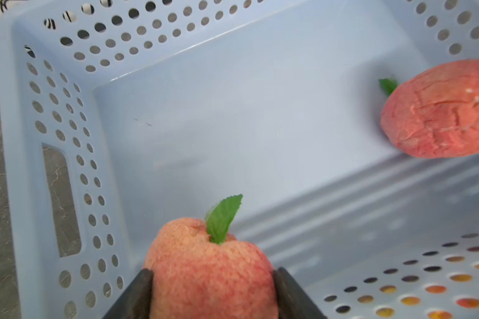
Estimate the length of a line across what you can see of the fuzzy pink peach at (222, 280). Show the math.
Physical size ≈ 4.8 cm
Opposite edges: (153, 280), (273, 280)
Size in the image = 273 - 153 = 120 px
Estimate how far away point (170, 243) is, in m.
0.095
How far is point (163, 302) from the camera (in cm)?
7.8
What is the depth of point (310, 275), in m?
0.161
